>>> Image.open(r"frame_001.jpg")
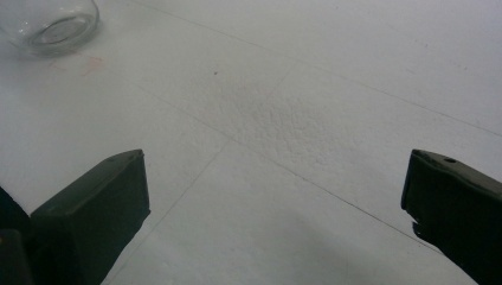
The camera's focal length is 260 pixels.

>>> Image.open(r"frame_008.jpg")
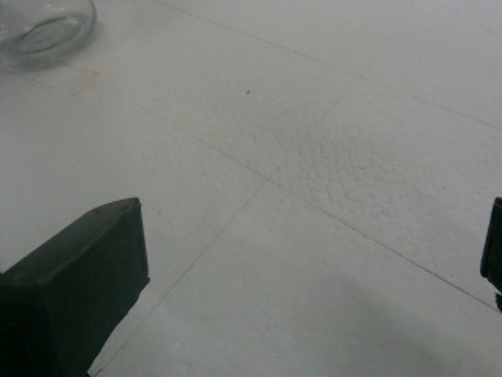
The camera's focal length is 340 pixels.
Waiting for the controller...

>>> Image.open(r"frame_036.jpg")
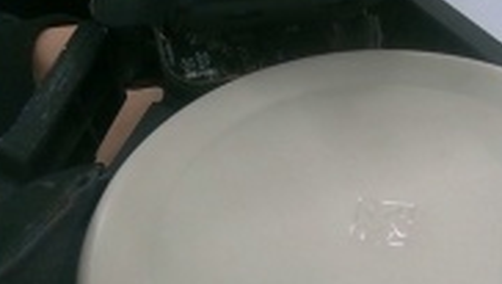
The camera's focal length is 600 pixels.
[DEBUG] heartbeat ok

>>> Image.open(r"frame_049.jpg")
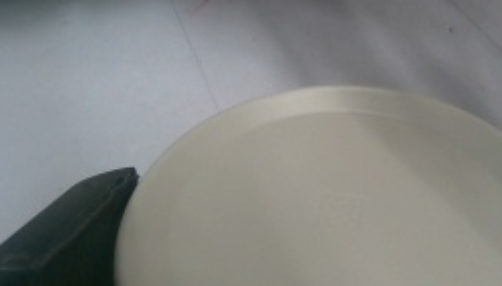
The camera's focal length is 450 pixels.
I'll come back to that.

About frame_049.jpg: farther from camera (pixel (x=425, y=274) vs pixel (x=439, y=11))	pixel (x=439, y=11)
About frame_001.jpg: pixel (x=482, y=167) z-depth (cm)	15
